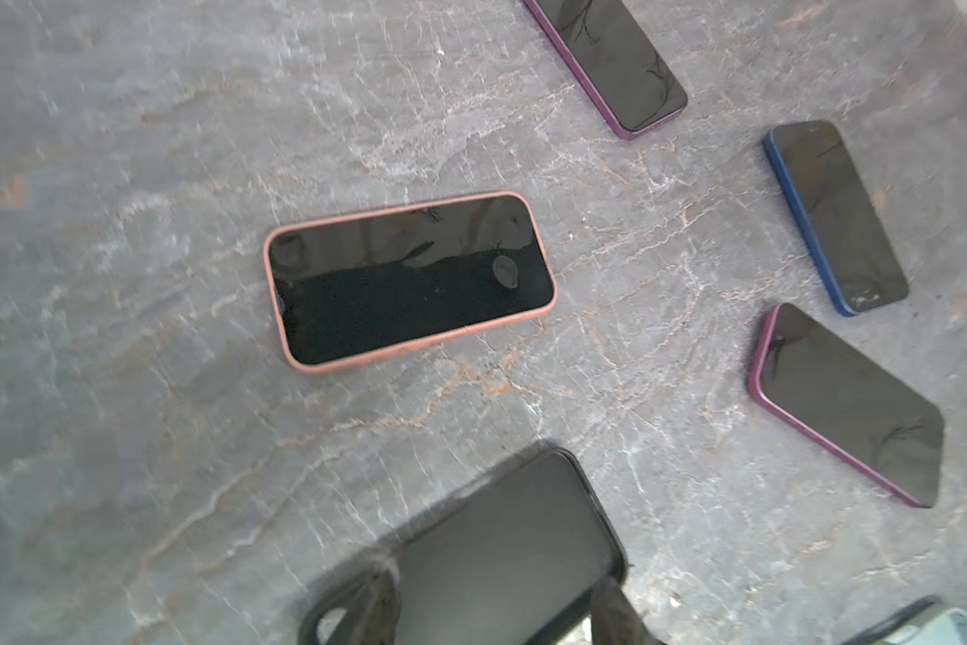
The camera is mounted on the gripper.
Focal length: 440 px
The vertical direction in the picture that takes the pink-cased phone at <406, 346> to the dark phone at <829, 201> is up.
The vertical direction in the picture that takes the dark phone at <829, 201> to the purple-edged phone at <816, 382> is down.
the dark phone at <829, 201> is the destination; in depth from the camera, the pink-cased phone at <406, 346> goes farther
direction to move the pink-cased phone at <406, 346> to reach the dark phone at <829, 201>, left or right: right
